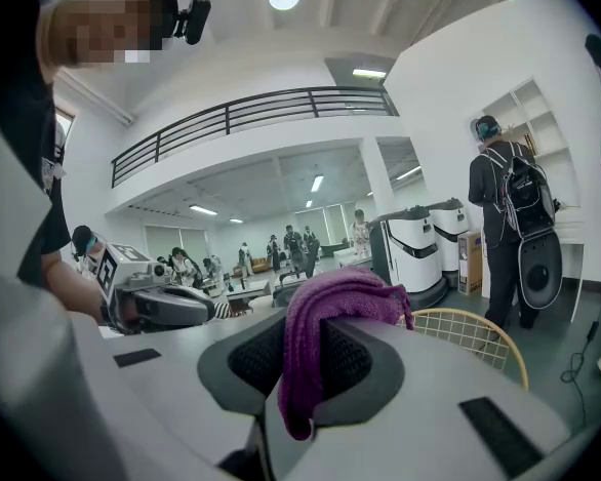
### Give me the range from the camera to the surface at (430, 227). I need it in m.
approx. 1.34 metres

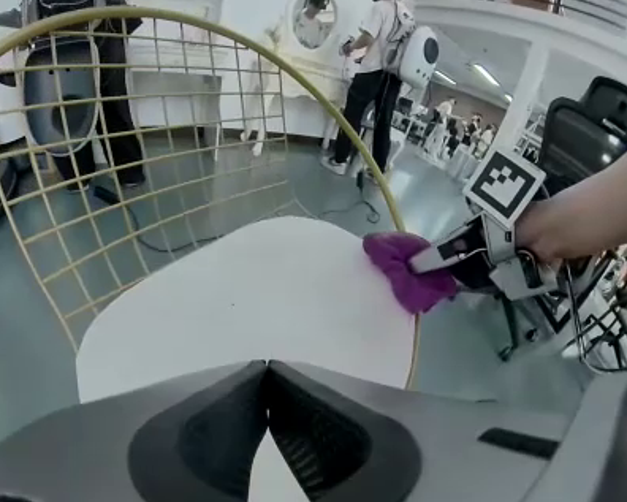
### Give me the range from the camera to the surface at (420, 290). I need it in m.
approx. 0.33 metres

